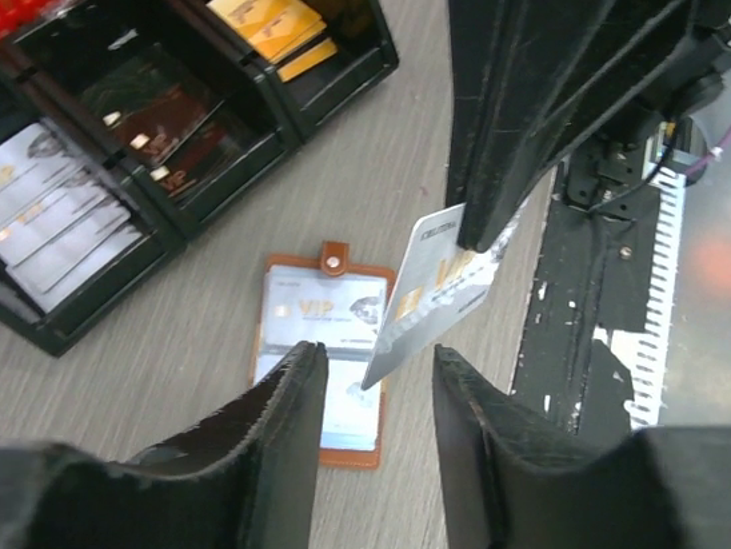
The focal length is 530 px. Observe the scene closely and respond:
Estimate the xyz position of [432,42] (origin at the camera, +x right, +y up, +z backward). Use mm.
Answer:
(66, 226, -511)

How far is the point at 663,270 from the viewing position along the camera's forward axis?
462mm

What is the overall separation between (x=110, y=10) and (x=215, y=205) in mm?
173

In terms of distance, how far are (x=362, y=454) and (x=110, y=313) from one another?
21.0cm

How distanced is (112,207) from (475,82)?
0.373 meters

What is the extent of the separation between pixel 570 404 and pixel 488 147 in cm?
35.2

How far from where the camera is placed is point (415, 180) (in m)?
0.464

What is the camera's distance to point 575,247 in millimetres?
461

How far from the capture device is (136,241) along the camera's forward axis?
378mm

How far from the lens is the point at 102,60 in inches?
17.29

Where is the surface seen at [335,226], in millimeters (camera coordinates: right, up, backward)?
(-25, 40, -443)

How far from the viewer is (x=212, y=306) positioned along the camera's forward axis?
41.3 cm

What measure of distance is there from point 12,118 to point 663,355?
1.851 feet

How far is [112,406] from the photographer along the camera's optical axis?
38.4cm

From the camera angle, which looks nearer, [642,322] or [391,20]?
[642,322]

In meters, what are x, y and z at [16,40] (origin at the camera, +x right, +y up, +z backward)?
(-0.242, 0.162, -0.375)

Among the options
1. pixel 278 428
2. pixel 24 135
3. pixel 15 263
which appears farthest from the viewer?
pixel 24 135

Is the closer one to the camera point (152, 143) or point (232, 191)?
point (232, 191)

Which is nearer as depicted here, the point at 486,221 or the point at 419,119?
the point at 486,221

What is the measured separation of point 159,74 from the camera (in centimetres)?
45.7

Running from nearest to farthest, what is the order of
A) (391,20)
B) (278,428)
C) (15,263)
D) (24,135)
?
(278,428)
(15,263)
(24,135)
(391,20)

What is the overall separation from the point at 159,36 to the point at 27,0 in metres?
0.095

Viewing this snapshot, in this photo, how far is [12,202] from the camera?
40.9 centimetres
